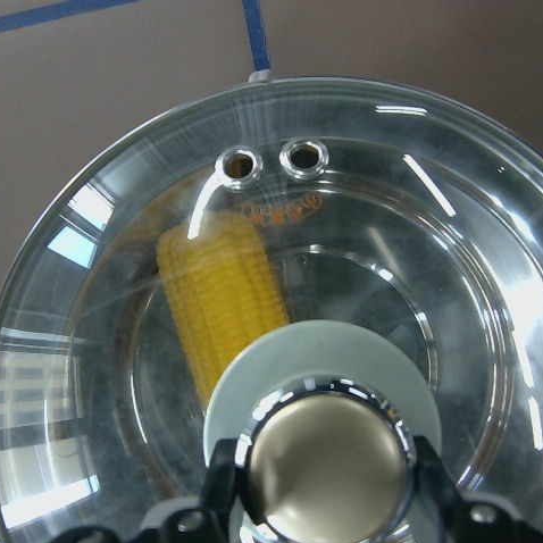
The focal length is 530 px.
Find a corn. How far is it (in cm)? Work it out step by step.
Position in the image: (222, 290)
Endpoints: (174, 319), (277, 285)
Span in pixels = sqrt((277 - 174)^2 + (319 - 285)^2) = 108 px
Physical span ≈ 4.7 cm
Distance from the camera = focal length * physical span / span in pixels = 530 * 4.7 / 108 = 23.1 cm
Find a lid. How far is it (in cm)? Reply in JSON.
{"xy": [272, 205], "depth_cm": 21.7}
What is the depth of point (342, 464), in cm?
13.0
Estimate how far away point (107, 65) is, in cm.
32.4
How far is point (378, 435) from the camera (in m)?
0.130
